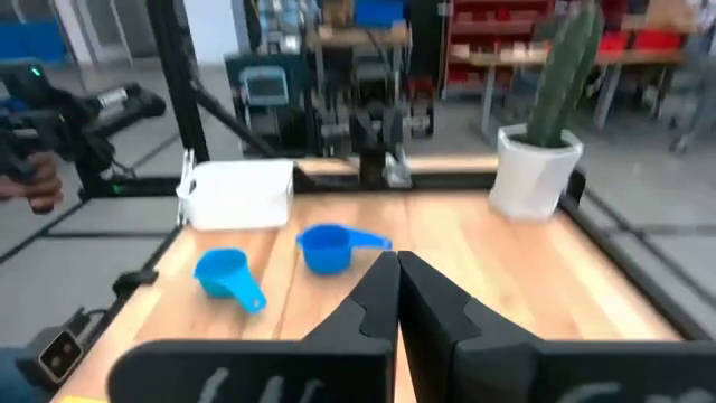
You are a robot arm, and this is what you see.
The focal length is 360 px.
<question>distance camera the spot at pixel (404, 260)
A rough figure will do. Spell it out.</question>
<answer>Four inches</answer>
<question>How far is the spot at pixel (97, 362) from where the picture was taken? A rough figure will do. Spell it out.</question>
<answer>Sixteen inches</answer>
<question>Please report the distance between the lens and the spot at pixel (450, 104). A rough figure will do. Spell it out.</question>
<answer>One hundred sixty-four inches</answer>
